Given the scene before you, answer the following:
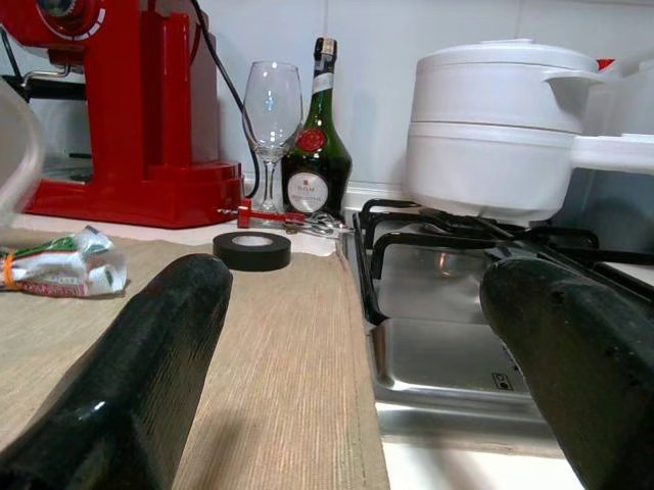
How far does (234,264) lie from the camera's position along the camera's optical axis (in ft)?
1.088

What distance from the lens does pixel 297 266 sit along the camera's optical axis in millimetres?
341

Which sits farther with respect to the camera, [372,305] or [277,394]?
[372,305]

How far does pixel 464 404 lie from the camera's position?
16.8cm

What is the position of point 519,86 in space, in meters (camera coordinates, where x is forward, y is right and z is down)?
(0.386, 0.185, -0.147)

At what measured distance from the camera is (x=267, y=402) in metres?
0.166

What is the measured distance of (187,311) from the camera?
7.3 centimetres

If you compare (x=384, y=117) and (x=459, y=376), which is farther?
(x=384, y=117)

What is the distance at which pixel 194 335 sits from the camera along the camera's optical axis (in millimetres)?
76

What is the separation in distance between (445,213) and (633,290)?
188 millimetres

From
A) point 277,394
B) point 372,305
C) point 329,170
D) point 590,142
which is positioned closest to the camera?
point 277,394

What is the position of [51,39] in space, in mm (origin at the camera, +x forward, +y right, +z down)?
(418, -276, -206)

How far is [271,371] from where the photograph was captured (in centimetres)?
18.7

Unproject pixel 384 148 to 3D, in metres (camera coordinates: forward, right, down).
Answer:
(0.609, 0.089, -0.138)

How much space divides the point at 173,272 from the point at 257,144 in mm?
456

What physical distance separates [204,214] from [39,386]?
328 millimetres

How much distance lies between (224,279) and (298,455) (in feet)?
0.264

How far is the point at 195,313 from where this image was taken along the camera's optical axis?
0.077 m

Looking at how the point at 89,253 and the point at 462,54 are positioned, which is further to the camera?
the point at 462,54

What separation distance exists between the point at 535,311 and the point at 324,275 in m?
0.245

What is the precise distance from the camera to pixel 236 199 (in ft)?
1.749

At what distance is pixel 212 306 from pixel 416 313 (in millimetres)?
187

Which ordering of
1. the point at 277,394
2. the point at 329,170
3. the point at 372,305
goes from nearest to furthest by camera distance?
the point at 277,394 < the point at 372,305 < the point at 329,170
